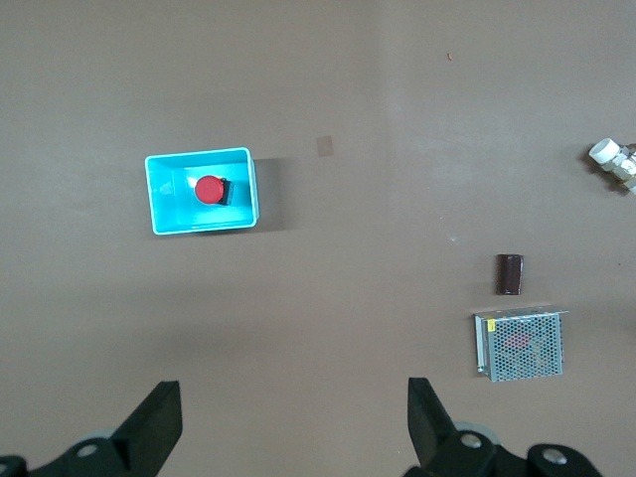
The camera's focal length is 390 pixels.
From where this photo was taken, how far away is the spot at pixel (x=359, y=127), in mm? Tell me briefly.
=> The camera is 584 millimeters from the spot at pixel (x=359, y=127).
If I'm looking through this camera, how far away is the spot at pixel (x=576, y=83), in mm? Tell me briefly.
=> Looks like 577 millimeters.
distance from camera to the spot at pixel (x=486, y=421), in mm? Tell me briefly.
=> 624 millimeters or so.
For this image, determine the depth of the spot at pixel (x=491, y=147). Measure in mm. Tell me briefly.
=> Close to 586 millimeters.
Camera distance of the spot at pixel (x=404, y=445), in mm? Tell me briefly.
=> 627 millimeters from the camera.
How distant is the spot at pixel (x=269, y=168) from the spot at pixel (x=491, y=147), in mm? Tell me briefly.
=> The distance is about 340 millimeters.
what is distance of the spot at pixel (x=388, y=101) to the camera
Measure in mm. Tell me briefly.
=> The depth is 581 millimeters.
